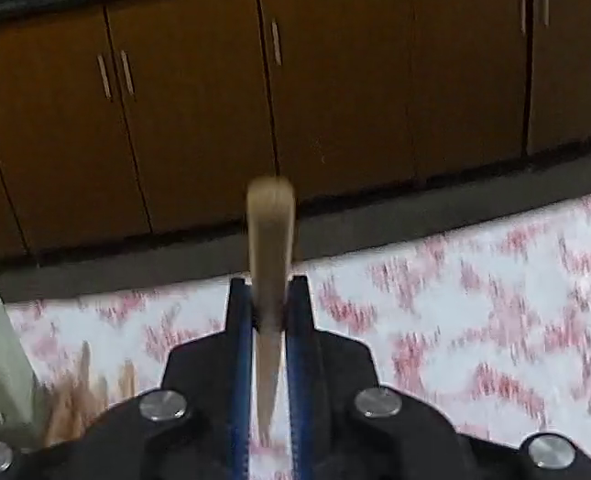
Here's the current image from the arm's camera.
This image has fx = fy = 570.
Could you check which is nearer to the camera, the surface at (x=170, y=13) or the surface at (x=140, y=436)?
Answer: The surface at (x=140, y=436).
Could you check which is nearer to the camera, the surface at (x=532, y=341) or the surface at (x=49, y=79)?
Answer: The surface at (x=532, y=341).
Depth estimate for the surface at (x=13, y=111), please. Roughly is fine.
Answer: 1.3 m.
what is distance between the surface at (x=49, y=79) and the surface at (x=532, y=341)
Roughly is fine.
Answer: 1.3 m.
